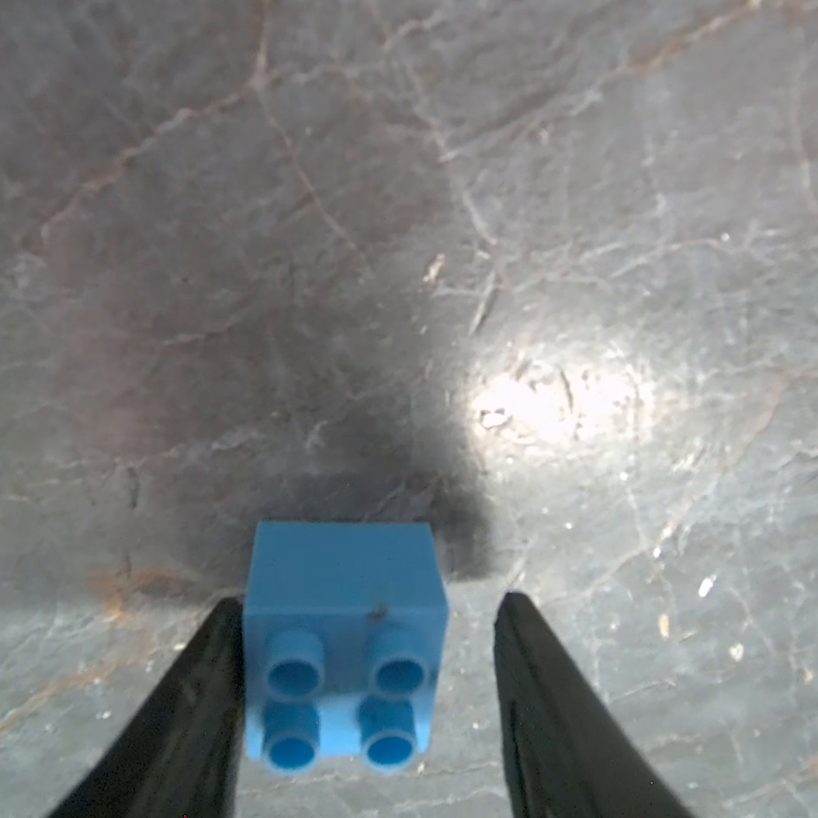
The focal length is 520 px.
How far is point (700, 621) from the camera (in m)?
0.115
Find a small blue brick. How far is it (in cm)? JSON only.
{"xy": [348, 606], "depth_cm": 8.1}
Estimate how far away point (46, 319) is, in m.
0.080
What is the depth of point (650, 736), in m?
0.129
